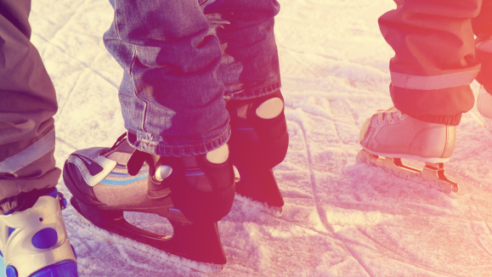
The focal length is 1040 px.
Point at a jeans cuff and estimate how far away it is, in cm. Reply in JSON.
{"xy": [181, 144], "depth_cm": 162.1}
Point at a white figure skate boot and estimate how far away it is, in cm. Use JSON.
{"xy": [409, 145], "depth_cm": 190.8}
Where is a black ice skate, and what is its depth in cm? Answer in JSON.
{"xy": [156, 195], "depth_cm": 172.9}
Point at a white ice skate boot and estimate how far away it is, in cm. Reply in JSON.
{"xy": [35, 272], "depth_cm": 156.5}
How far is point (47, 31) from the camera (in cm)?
258.5
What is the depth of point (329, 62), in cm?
241.0
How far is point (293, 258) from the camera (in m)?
1.781
